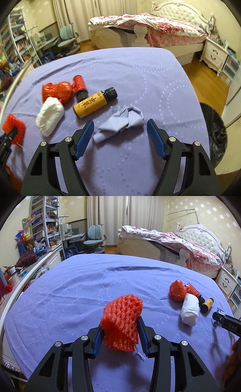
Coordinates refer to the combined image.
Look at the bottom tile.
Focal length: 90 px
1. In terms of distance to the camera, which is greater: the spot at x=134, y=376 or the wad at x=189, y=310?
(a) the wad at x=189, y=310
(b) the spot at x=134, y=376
a
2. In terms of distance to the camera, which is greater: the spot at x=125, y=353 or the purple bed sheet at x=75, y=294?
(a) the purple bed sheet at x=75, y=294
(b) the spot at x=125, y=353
a
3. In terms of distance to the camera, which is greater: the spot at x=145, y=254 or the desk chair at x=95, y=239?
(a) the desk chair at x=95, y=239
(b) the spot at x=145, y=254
a
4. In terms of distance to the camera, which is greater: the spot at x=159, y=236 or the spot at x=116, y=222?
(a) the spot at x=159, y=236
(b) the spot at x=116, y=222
b
